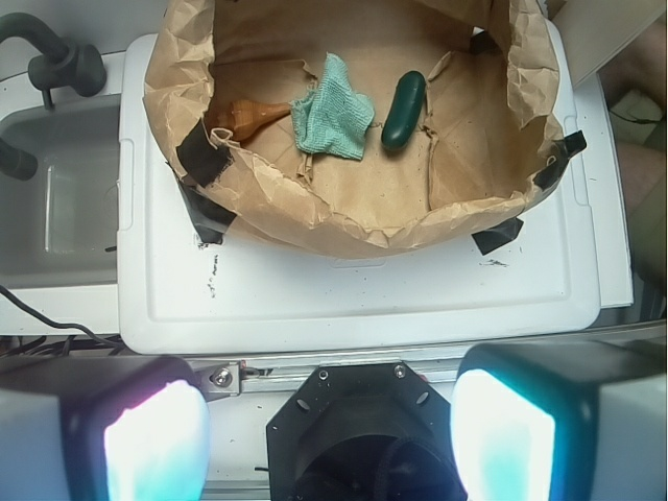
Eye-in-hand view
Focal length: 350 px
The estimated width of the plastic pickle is 2.4 cm.
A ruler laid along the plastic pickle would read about 7.2 cm.
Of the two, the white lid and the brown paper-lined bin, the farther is the white lid.
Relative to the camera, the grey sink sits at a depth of 35.1 cm.
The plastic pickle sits 27.7 cm from the camera.
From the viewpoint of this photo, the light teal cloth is 27.5 cm away.
